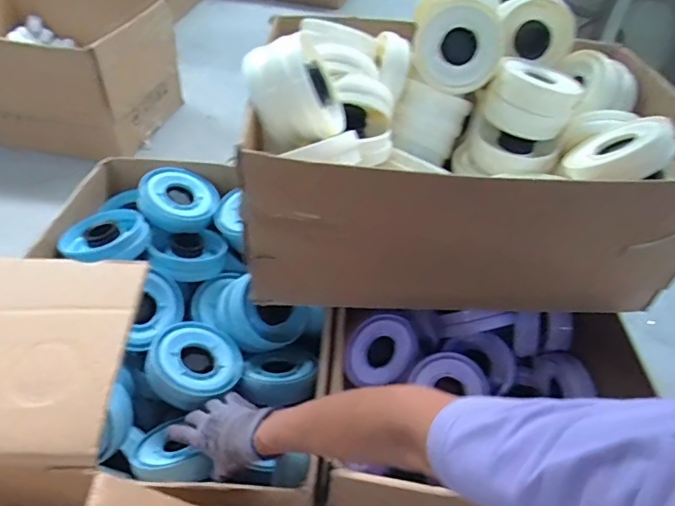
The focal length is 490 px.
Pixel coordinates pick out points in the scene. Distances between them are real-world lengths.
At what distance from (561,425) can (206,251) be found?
727 millimetres

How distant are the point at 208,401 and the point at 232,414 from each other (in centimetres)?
7.8

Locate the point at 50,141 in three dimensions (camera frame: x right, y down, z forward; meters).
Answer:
(-0.850, -0.330, 1.488)

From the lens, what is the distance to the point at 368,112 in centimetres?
72.2

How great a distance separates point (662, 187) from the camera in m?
0.533

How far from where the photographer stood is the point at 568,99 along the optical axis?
29.32 inches

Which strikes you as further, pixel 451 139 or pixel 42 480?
pixel 451 139

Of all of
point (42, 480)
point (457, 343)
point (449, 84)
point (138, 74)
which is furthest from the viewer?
point (138, 74)

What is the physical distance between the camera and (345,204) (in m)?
0.580

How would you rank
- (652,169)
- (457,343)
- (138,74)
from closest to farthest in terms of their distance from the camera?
(652,169), (457,343), (138,74)

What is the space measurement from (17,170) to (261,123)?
41.89 inches

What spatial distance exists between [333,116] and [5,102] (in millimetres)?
1209

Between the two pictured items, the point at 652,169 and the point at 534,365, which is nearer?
the point at 652,169

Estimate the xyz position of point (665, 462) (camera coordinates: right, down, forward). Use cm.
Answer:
(14.2, 9.1, 20.8)

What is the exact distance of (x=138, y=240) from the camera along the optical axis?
82.5 centimetres

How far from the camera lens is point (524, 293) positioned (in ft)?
2.243

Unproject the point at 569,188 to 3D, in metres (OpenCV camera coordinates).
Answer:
(0.256, -0.071, 0.538)

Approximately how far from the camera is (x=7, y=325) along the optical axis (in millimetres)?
422

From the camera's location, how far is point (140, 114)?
1495 millimetres

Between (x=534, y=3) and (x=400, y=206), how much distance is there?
46.1 cm

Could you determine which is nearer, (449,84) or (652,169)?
(652,169)

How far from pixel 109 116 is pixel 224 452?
1.130 metres

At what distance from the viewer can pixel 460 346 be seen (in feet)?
2.936
